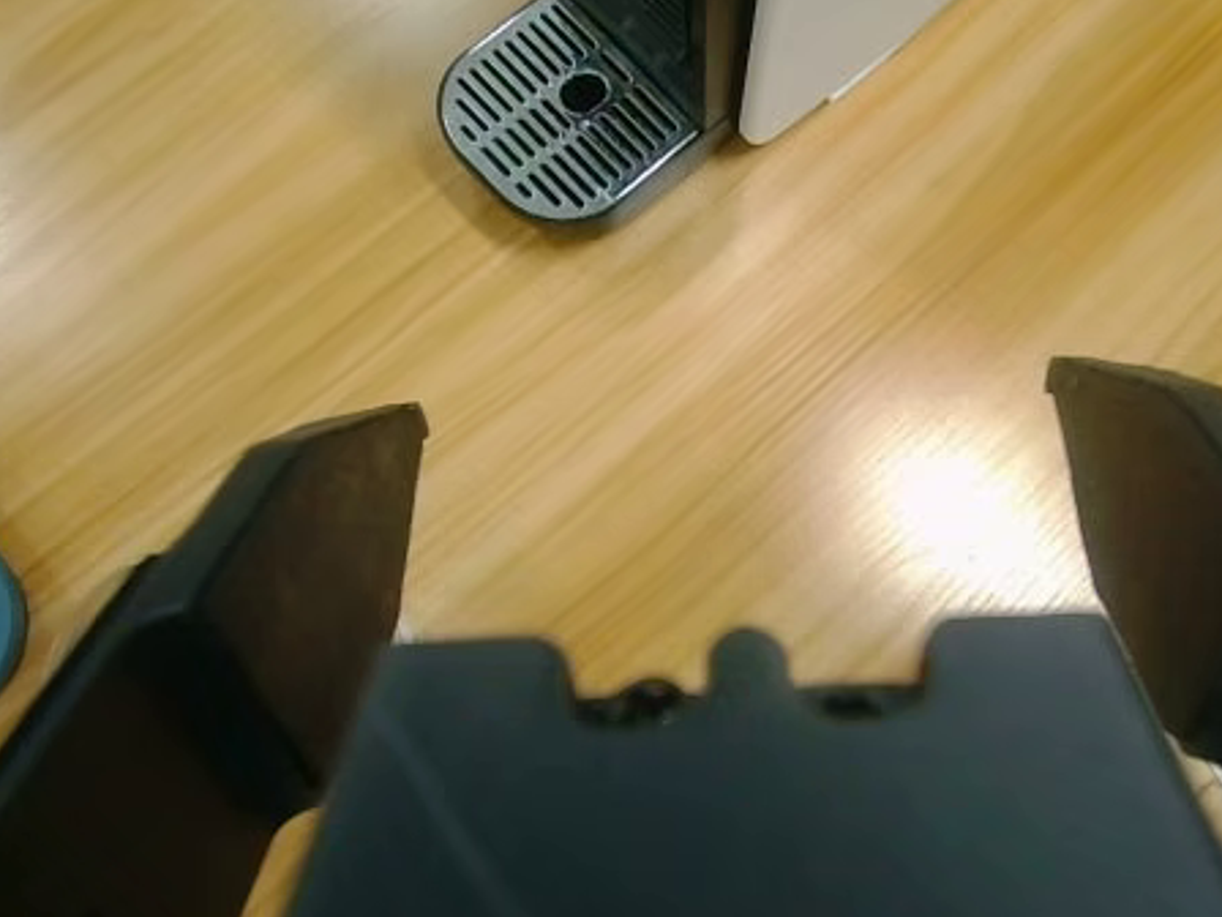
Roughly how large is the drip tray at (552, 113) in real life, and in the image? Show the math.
Physical size ≈ 8.7 cm
Edge pixels: (481, 40), (637, 201)
Size in pixels = √((637 − 481)² + (201 − 40)²) = 224 px
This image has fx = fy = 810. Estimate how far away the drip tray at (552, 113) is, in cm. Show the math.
Depth = focal length × physical size ÷ size in pixels = 810 × 8.7 ÷ 224 = 31.5 cm
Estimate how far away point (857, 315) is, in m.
0.331
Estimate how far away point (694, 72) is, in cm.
28.5
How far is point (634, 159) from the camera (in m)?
0.308
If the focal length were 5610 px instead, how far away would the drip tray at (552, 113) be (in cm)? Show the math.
Depth = focal length × physical size ÷ size in pixels = 5610 × 8.7 ÷ 224 = 217.9 cm
